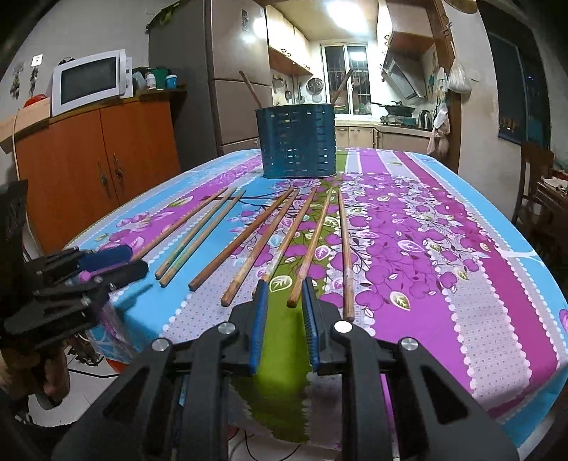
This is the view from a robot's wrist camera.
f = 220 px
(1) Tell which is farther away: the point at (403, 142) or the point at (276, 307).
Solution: the point at (403, 142)
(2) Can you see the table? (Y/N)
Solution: Y
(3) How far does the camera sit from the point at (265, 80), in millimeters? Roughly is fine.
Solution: 1153 mm
